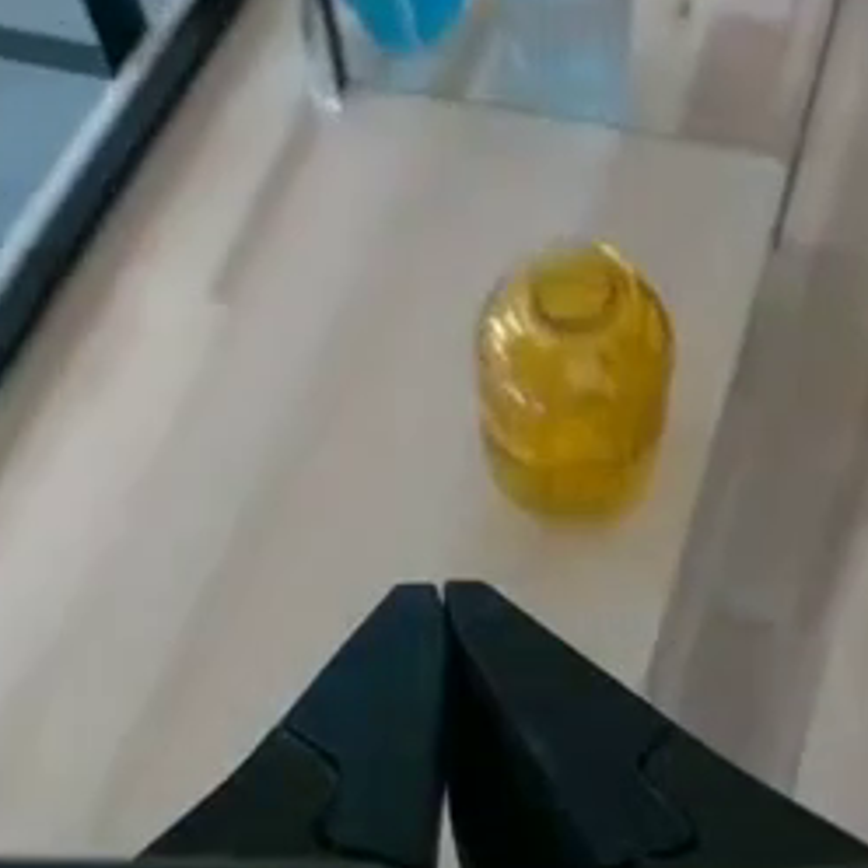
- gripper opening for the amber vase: 2.3 inches
